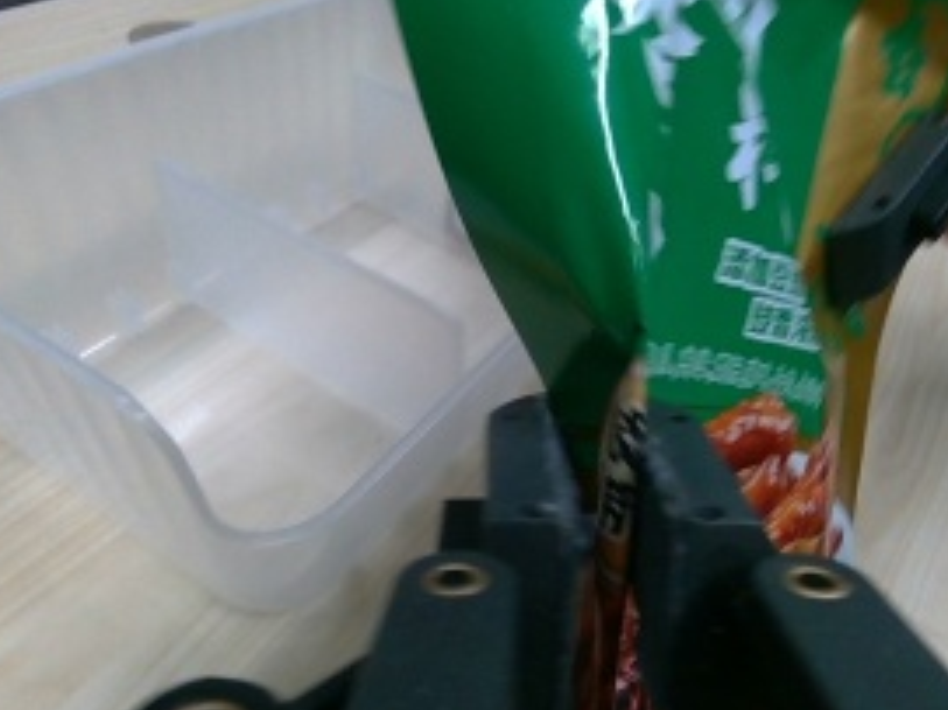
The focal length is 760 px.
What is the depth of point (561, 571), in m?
0.079
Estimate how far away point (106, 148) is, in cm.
23.5
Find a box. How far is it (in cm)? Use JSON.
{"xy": [159, 229], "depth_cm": 26.5}
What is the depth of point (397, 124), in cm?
31.8
